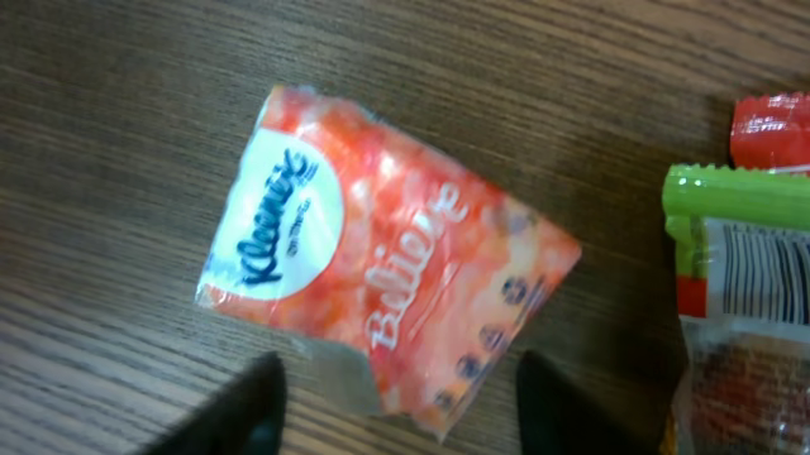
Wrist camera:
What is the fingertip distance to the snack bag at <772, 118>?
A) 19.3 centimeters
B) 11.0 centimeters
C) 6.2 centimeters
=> B
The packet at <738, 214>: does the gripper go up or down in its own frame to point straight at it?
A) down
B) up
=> B
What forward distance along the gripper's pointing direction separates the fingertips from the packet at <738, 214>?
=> 1.0 centimeters
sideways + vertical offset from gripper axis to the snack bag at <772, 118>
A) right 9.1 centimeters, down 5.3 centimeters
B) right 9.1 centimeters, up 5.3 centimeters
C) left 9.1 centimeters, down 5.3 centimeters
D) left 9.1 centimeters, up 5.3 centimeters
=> B
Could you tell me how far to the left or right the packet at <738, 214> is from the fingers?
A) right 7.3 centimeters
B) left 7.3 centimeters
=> A
